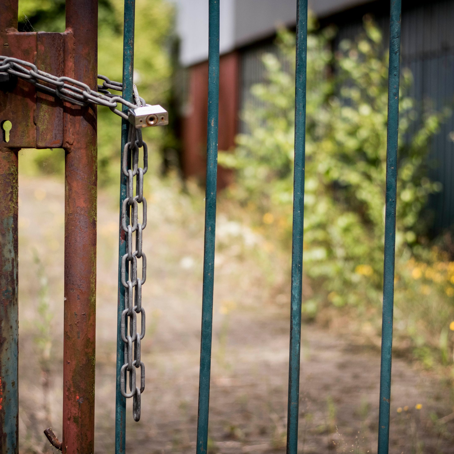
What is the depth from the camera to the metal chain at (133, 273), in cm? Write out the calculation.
Edges: (135, 127), (133, 416)
True size across the view: about 33.9 cm
Size in pixels = sqrt((135 - 133)^2 + (416 - 127)^2) = 289 px
Focal length: about 1990 px
Distance = focal length * true size / size in pixels = 1990 * 33.9 / 289 = 233.4 cm
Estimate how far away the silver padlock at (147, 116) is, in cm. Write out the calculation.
Edges: (128, 118), (167, 113)
True size across the view: about 4.6 cm
Size in pixels = sqrt((167 - 128)^2 + (118 - 113)^2) = 39 px
Distance = focal length * true size / size in pixels = 1990 * 4.6 / 39 = 234.7 cm
